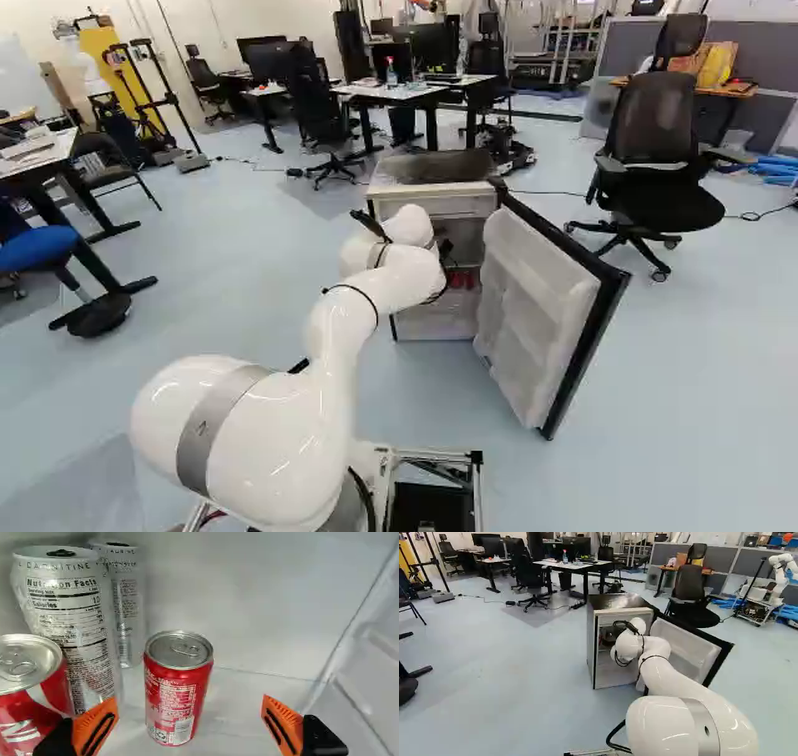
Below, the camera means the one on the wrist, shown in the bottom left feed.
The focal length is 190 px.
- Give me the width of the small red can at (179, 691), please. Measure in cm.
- roughly 5.1 centimeters
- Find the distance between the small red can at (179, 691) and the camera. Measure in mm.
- roughly 139 millimeters
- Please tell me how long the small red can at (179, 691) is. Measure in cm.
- roughly 11.2 centimeters
